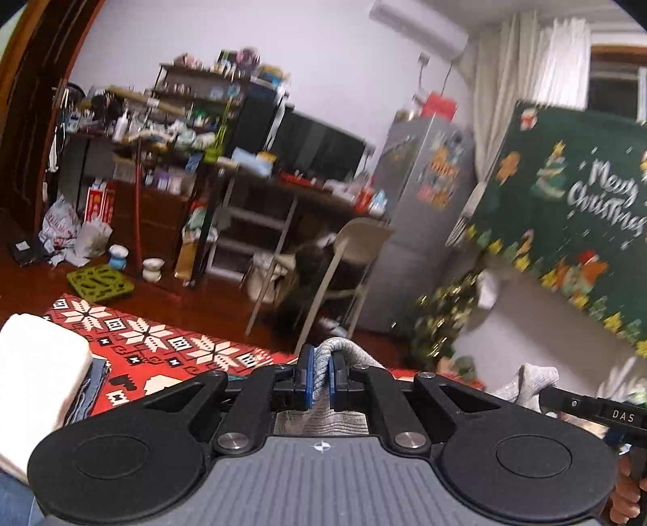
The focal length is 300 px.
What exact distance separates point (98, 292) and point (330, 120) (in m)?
1.737

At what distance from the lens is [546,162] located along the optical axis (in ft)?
3.518

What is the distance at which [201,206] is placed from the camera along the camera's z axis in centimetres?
166.5

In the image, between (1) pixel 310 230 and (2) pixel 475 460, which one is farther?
(1) pixel 310 230

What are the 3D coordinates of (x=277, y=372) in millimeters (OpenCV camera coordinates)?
(-16, 32, 103)

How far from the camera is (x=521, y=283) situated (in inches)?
51.21

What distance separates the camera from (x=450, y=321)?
160.0 cm

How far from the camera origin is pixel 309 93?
1722 mm

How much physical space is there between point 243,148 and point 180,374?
52.94 inches

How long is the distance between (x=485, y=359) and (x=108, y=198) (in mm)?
2380

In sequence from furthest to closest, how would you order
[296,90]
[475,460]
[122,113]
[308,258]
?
[296,90]
[122,113]
[308,258]
[475,460]

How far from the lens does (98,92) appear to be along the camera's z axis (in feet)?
4.044

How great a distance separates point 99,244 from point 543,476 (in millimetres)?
1961

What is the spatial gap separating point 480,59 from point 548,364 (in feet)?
7.065

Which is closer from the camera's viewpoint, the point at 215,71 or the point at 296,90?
the point at 215,71

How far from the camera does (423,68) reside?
181.9 centimetres

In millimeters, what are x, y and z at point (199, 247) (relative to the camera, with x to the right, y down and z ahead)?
(-664, -192, 1520)

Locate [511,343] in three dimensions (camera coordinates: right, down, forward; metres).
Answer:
(0.955, 0.308, 1.289)

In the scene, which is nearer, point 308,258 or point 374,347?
point 308,258

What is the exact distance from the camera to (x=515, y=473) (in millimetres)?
42

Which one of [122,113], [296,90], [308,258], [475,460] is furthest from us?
[296,90]

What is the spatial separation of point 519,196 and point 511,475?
1.574 meters

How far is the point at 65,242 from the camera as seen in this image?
134.2 centimetres
